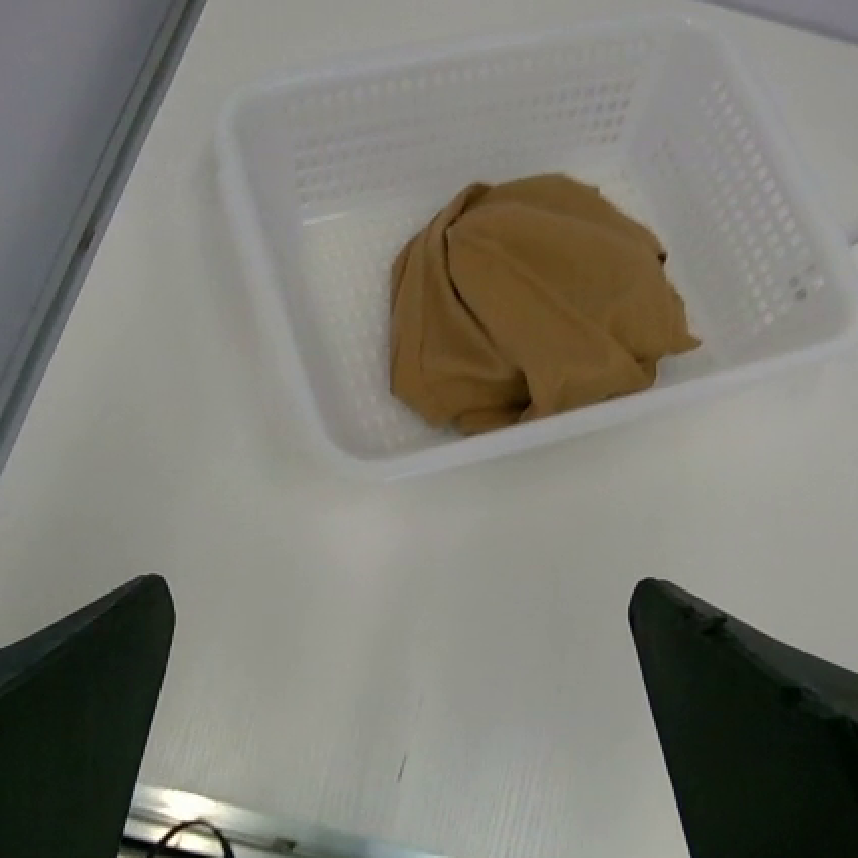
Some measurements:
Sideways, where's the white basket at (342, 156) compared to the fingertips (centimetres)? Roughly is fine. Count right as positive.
-5
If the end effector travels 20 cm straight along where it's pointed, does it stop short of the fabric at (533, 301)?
yes
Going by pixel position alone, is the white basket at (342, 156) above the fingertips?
yes
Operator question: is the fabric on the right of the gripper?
yes
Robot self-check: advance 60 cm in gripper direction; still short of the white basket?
no
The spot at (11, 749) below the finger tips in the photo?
yes
